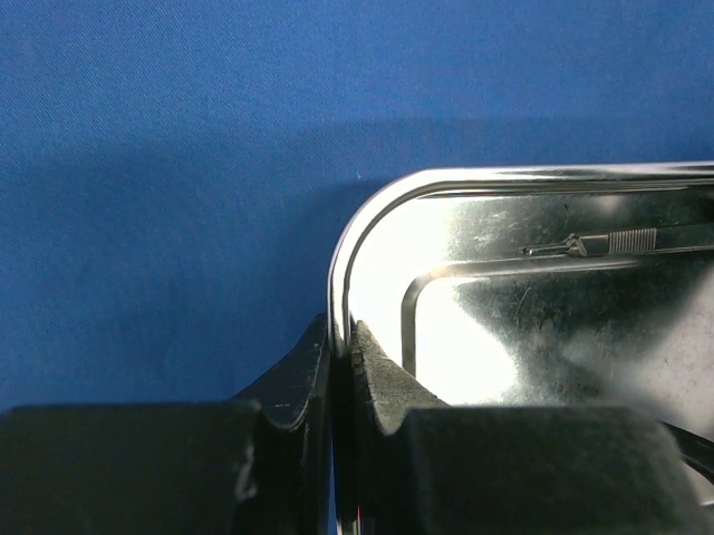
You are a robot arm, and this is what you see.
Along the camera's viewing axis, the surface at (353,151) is 14.3 cm out.
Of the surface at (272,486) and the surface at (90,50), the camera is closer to the surface at (272,486).
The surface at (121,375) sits 14.2 cm from the camera.
